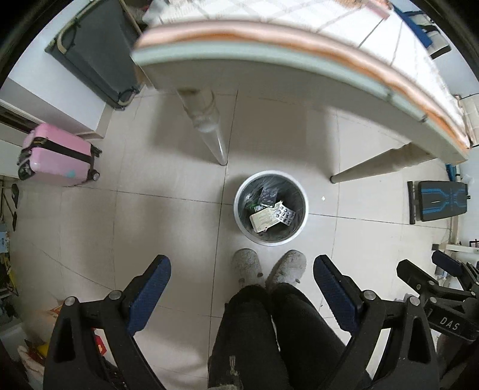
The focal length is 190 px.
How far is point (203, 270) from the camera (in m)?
0.913
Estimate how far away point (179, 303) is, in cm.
89.4
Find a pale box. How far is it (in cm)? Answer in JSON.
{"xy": [263, 220], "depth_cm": 73.0}
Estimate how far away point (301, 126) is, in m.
0.968
